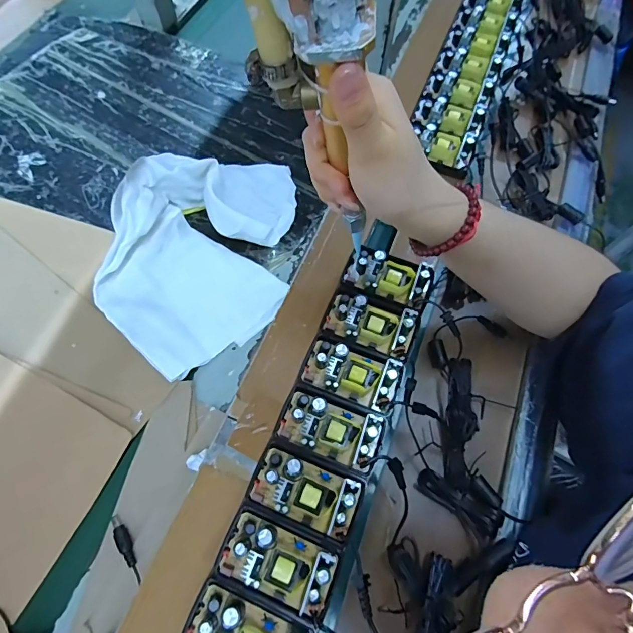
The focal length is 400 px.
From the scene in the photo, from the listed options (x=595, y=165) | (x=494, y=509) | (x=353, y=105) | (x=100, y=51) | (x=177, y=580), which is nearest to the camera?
(x=353, y=105)

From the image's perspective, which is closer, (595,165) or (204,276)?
(204,276)

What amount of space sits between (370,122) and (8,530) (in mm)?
416

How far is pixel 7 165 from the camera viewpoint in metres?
0.483

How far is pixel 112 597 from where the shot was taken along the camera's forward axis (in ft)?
1.000

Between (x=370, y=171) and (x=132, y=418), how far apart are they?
302 millimetres

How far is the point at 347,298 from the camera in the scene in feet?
1.172

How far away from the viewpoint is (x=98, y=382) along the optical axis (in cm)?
38.5

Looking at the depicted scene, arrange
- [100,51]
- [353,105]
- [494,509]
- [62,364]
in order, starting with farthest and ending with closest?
[100,51]
[62,364]
[494,509]
[353,105]

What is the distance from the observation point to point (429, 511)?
1.151 feet

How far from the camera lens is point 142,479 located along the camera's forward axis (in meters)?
0.346

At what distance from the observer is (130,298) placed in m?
0.398

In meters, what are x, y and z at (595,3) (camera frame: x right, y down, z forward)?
(0.462, -0.518, 0.656)

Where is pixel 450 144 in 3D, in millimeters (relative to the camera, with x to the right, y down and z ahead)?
(147, -189, 434)

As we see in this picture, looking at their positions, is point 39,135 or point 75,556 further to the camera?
point 39,135

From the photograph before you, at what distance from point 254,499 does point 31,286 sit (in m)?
0.351

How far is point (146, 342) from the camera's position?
1.245 feet

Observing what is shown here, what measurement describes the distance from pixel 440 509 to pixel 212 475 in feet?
0.657

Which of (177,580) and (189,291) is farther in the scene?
(189,291)

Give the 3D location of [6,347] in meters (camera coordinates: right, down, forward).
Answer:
(-0.302, 0.030, 0.387)

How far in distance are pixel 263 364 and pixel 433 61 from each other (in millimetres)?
456

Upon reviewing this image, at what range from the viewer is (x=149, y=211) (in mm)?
419

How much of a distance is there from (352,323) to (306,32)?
0.214 m
